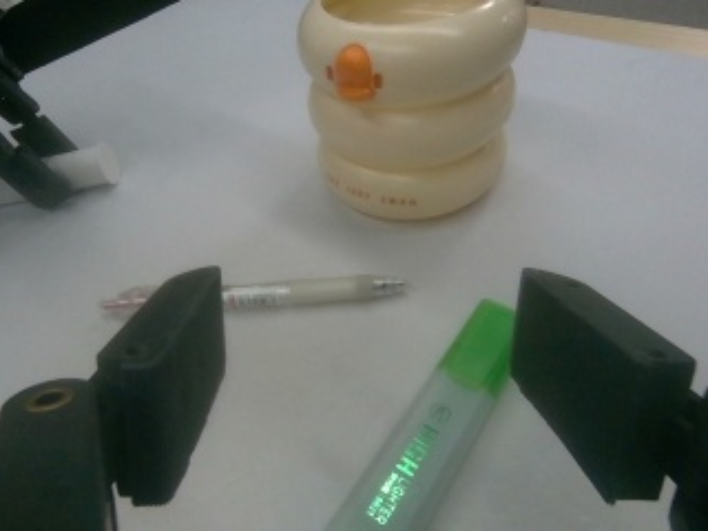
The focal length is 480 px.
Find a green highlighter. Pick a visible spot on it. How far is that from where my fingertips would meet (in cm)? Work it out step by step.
Where the fingertips would meet: pixel (362, 302), depth ~ 11.2 cm
Green highlighter: pixel (430, 432), depth ~ 16.4 cm
Forward = object depth - fingertip depth = 16.4 - 11.2 = 5.2 cm
Right of the fingertips ~ 2.8 cm
Down from the fingertips ~ 4.8 cm
Distance = sqrt(forward**2 + right**2 + down**2) = sqrt(5.2**2 + 2.8**2 + 4.8**2) = 7.6 cm
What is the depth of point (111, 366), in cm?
6.8
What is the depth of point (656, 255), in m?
0.220
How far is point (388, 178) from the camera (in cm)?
23.1
